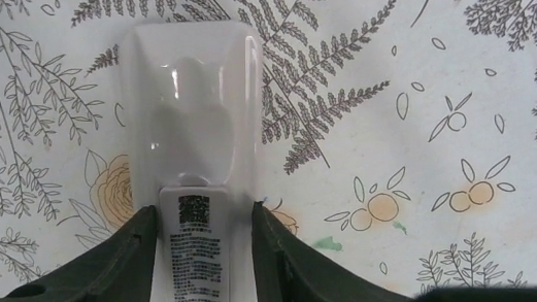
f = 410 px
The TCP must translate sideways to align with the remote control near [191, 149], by 5 millimetres left.
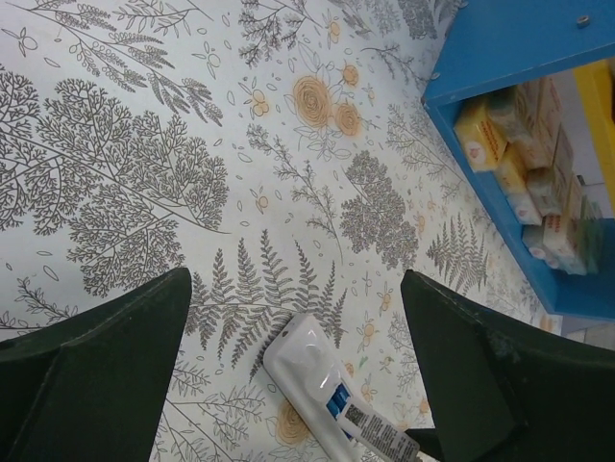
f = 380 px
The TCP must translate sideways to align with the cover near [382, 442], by 57 millimetres right.
